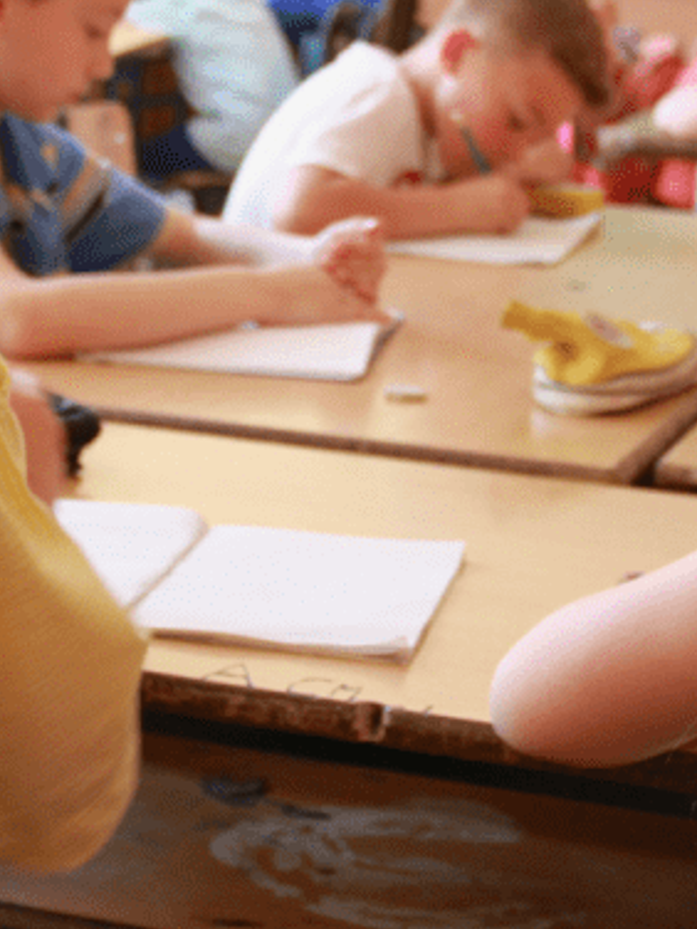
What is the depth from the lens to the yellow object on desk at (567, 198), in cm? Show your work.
Edges: (529, 205), (604, 195)
Real span across the line of sight ≈ 11.3 cm
Span in pixels = √((604 − 529)² + (205 − 195)²) = 76 px
Focal length ≈ 1730 px
Distance from the camera = focal length × real span / span in pixels = 1730 × 11.3 / 76 = 257.2 cm
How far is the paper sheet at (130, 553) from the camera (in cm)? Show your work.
Edges: (59, 523), (205, 523)
Real span across the line of sight ≈ 10.7 cm
Span in pixels = 205 − 59 = 146 px
Distance from the camera = focal length × real span / span in pixels = 1730 × 10.7 / 146 = 126.8 cm
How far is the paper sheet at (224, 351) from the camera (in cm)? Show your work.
Edges: (86, 358), (383, 342)
Real span across the line of sight ≈ 30.8 cm
Span in pixels = √((383 − 86)² + (358 − 342)²) = 297 px
Distance from the camera = focal length × real span / span in pixels = 1730 × 30.8 / 297 = 179.4 cm
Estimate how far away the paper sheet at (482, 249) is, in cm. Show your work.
Edges: (388, 249), (591, 236)
Real span across the line of sight ≈ 28.1 cm
Span in pixels = √((591 − 388)² + (249 − 236)²) = 203 px
Distance from the camera = focal length × real span / span in pixels = 1730 × 28.1 / 203 = 239.5 cm
